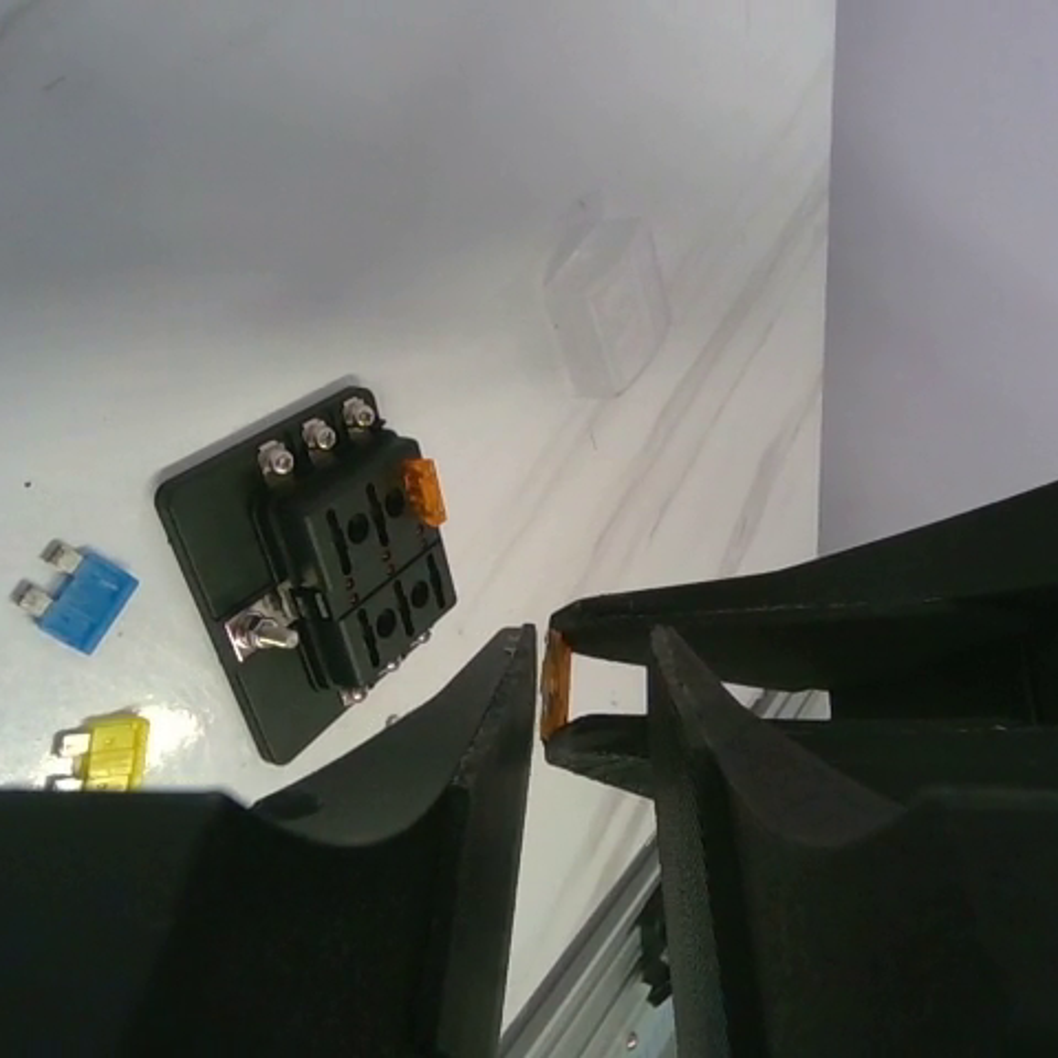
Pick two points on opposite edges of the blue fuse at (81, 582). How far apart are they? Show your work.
True span: about 1.8 cm
Endpoints: (49, 631), (99, 556)
Span in the image = sqrt((99 - 49)^2 + (631 - 556)^2) = 90 px
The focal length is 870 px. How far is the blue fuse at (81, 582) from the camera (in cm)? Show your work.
Depth = focal length * true span / span in the image = 870 * 1.8 / 90 = 17.4 cm
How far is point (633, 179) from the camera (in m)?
0.367
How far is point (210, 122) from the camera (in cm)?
19.6
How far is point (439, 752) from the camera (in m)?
0.090
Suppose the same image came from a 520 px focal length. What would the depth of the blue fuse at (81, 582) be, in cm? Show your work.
Depth = focal length * true span / span in the image = 520 * 1.8 / 90 = 10.4 cm
